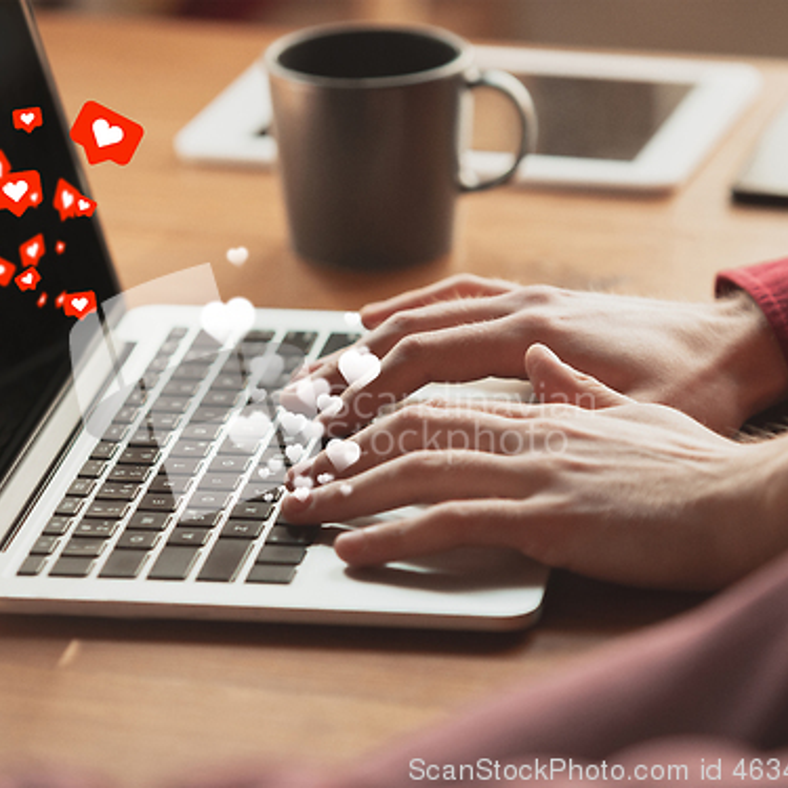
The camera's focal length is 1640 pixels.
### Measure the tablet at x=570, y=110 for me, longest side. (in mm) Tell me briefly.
261 millimetres or so.

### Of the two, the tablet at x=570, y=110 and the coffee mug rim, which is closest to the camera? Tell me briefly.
The coffee mug rim, I think.

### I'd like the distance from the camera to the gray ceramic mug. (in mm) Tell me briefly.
About 616 millimetres.

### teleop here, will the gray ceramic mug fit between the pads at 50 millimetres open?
No

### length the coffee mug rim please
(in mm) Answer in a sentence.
That's around 79 millimetres.

